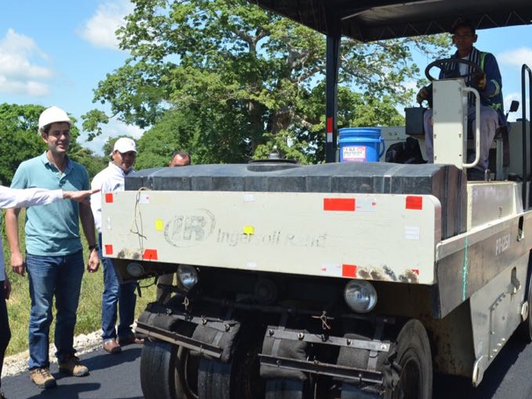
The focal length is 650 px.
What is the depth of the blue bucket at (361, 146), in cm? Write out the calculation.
Edge pixels: (337, 144), (384, 144)
Real size ≈ 38.9 cm
Size in the image = 384 - 337 = 47 px
Depth = focal length · real size / size in the image = 650 · 38.9 / 47 = 538.0 cm
